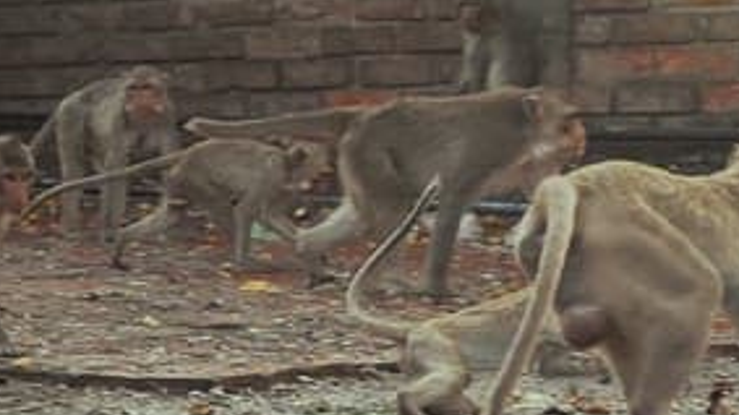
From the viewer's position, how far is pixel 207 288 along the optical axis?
12554mm

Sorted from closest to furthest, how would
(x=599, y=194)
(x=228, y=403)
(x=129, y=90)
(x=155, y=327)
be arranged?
(x=599, y=194) < (x=228, y=403) < (x=155, y=327) < (x=129, y=90)

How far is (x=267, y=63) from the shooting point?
15.8m

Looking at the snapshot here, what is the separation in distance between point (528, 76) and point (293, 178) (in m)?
1.91

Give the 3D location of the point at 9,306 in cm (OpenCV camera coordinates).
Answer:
(-152, 42, 1147)

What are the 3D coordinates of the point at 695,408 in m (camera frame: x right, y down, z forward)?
(1.08, 0.67, 8.93)

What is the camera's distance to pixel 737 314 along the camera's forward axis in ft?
27.0

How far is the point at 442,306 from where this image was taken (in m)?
11.8

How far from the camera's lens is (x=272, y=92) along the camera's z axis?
15.8 metres

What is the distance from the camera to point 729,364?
1017 centimetres

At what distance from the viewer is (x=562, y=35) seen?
14781 millimetres

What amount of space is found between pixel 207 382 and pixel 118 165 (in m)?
5.39

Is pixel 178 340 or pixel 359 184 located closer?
pixel 178 340

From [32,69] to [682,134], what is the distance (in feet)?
14.4

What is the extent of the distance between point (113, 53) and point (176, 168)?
9.62 feet

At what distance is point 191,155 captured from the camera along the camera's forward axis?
1336cm

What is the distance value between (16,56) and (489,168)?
16.5 feet

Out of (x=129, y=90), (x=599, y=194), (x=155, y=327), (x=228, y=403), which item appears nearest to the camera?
(x=599, y=194)

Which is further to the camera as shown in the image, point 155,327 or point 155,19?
point 155,19

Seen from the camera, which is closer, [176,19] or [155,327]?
[155,327]

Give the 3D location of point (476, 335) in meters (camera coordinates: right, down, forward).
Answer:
(0.35, 0.41, 8.72)

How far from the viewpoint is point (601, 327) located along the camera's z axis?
284 inches

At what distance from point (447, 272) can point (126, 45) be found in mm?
4574
